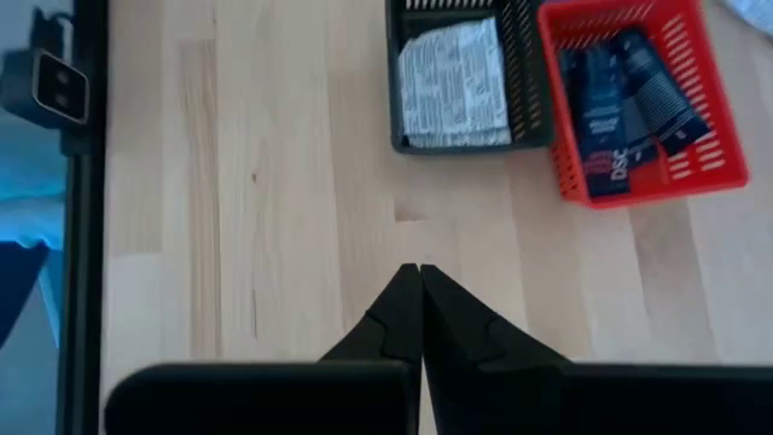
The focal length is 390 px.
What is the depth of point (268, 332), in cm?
29.9
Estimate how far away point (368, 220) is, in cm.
31.1
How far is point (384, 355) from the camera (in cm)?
6.0
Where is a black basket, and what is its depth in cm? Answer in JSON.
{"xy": [530, 73], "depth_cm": 28.4}
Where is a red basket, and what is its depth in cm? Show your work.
Location: (699, 83)
Edges: (553, 110), (720, 81)
Apparent span = sqrt((720 - 553)^2 + (110 - 81)^2) = 169 px
True span: about 11.6 cm
Distance from the camera = focal length * true span / apparent span = 390 * 11.6 / 169 = 26.8 cm
